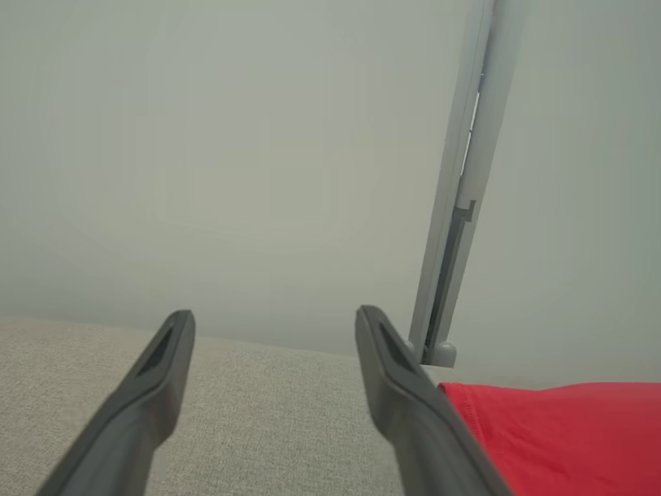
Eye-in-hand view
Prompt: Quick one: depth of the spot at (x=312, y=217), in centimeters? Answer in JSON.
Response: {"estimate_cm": 70.3}

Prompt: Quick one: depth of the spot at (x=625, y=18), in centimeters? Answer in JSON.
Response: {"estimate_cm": 61.6}

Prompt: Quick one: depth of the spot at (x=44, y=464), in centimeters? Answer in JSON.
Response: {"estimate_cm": 26.4}

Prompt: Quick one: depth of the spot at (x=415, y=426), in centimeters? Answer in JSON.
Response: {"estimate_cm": 7.4}

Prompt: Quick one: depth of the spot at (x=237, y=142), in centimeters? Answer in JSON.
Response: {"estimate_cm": 67.0}

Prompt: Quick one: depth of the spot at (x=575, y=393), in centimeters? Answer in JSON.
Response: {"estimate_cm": 32.2}

